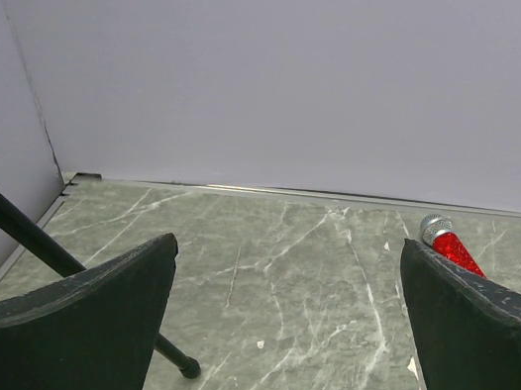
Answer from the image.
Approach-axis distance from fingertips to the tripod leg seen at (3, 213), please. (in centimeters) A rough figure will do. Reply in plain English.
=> 4 centimetres from the fingertips.
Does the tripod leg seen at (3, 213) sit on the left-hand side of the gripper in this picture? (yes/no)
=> yes
